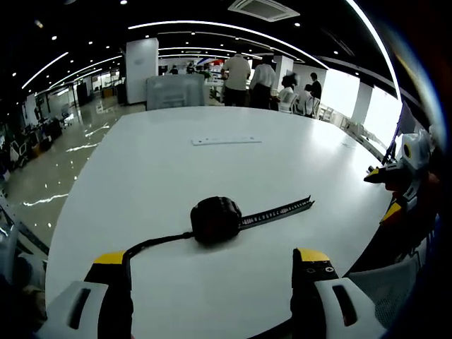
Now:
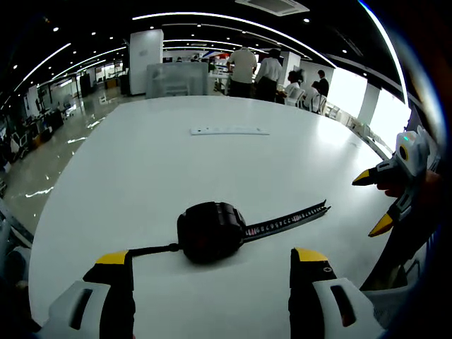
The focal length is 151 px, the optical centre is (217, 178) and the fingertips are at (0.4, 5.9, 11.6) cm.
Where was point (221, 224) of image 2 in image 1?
[224, 211]
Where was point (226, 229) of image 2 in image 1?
[227, 216]
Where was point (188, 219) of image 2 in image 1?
[199, 210]
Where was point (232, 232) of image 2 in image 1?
[232, 219]
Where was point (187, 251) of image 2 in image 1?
[198, 236]
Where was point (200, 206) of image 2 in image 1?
[208, 200]
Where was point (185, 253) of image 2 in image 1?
[196, 239]
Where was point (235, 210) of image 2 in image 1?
[233, 202]
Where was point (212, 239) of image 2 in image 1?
[218, 224]
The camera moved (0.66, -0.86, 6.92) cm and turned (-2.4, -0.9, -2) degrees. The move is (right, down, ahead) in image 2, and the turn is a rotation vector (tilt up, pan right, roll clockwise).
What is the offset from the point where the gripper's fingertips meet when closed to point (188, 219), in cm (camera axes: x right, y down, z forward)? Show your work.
Same point in image 1: (199, 210)
Lens distortion: too large to triangulate
Depth ~ 17.0 cm
Right of the camera ~ -3.4 cm
Down from the camera ~ 4.9 cm
Offset = (right, down, depth) - fingertips = (-3.4, 4.9, 17.0) - (0.4, 5.9, 11.6) = (-3.8, -1.0, 5.4) cm
Is that point where the fingertips would close? no
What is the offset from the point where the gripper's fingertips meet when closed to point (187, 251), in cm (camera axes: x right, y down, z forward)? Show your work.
Same point in image 1: (198, 236)
Lens distortion: too large to triangulate
Depth ~ 18.2 cm
Right of the camera ~ -4.0 cm
Down from the camera ~ 9.7 cm
Offset = (right, down, depth) - fingertips = (-4.0, 9.7, 18.2) - (0.4, 5.9, 11.6) = (-4.4, 3.8, 6.6) cm
Is that point where the fingertips would close? no
